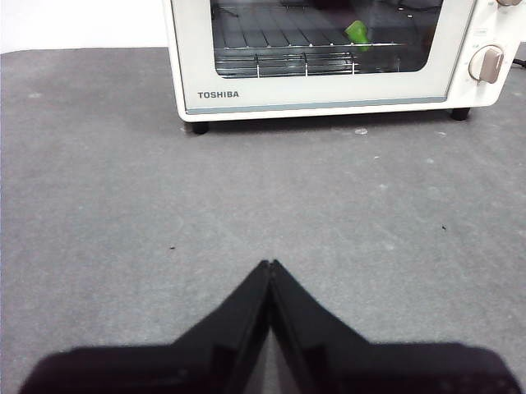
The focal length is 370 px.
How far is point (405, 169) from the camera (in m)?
0.376
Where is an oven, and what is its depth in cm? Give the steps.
Pixel: (251, 59)
Edge pixels: (172, 65), (509, 65)
Apparent span = 509 - 172 = 337 px
Physical span ~ 35.3 cm
Depth = focal length * physical span / apparent span = 370 * 35.3 / 337 = 38.8 cm
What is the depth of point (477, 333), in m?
0.232
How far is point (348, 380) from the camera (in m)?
0.051
